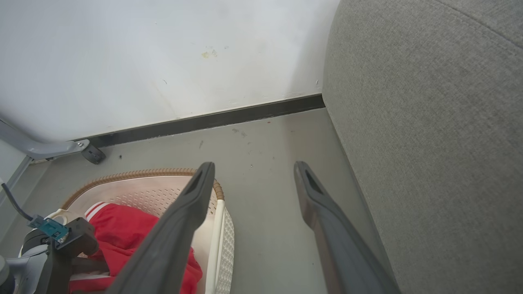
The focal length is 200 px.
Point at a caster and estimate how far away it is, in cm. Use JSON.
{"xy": [93, 154], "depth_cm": 56.7}
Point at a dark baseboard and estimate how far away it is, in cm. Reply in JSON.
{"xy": [204, 120], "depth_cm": 56.0}
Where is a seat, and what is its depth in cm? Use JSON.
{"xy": [429, 122], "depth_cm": 15.1}
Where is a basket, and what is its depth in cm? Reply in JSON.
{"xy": [139, 176], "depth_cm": 33.4}
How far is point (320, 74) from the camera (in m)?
0.46
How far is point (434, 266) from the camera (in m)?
0.15
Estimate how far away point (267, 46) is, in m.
0.41
